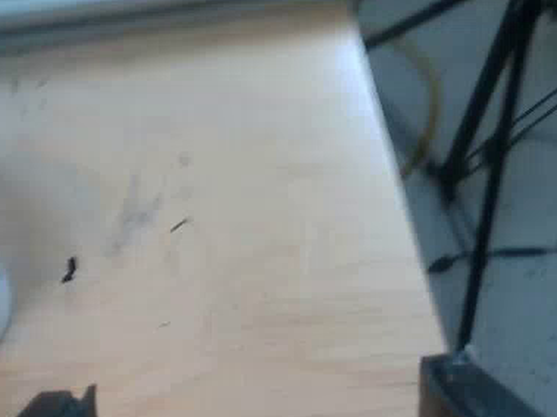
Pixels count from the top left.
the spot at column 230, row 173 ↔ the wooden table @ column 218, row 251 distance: 4.3 cm
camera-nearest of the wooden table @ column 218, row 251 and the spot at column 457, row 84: The wooden table @ column 218, row 251
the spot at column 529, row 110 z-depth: 137.7 cm
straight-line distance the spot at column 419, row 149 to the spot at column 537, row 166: 17.0 cm
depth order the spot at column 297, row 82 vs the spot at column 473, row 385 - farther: The spot at column 297, row 82
